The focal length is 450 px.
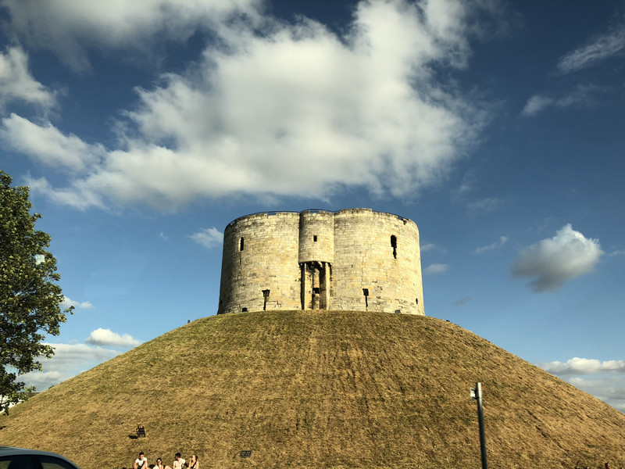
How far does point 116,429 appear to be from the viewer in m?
28.5

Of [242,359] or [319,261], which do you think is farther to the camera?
[319,261]

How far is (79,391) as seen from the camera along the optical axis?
35375 millimetres

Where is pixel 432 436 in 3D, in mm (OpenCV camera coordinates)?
(7198, 12121, 26922)

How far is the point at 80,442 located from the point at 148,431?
3.94 m

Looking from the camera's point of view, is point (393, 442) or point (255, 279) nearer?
point (393, 442)

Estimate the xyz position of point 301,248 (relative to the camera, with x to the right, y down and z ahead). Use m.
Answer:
(-1.19, 1.54, 50.69)

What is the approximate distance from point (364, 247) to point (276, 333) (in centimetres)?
1491

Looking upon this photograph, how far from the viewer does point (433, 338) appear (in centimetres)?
4191

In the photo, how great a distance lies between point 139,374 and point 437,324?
28756 millimetres

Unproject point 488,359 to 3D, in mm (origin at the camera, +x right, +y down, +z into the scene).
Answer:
(15465, 11007, 39375)

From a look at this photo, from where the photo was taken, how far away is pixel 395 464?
24.3 m

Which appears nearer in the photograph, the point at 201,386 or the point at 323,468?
the point at 323,468

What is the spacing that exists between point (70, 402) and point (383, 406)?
76.0 feet

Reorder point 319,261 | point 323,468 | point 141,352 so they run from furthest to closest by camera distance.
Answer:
point 319,261, point 141,352, point 323,468

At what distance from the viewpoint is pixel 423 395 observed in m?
31.5

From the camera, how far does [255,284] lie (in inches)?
1971

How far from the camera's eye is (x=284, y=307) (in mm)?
48656

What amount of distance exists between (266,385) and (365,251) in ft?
70.9

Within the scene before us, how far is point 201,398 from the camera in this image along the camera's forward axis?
104 feet

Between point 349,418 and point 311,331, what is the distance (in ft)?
43.6

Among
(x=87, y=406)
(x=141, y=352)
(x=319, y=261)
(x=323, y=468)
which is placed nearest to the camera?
(x=323, y=468)

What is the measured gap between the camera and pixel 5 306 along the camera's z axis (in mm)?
22516
